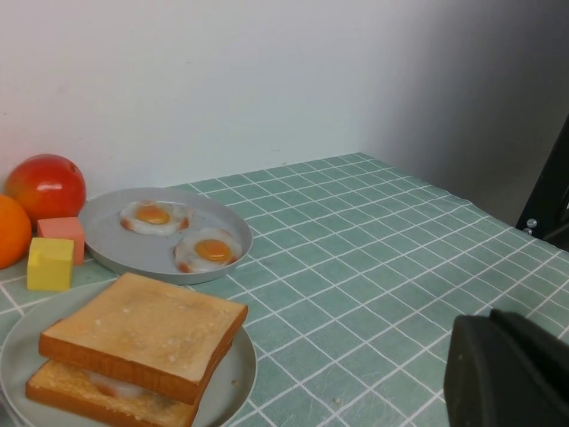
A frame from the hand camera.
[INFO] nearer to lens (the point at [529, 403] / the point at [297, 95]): the point at [529, 403]
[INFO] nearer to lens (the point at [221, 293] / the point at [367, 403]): the point at [367, 403]
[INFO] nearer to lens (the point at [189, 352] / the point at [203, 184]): the point at [189, 352]
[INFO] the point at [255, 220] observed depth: 723 mm
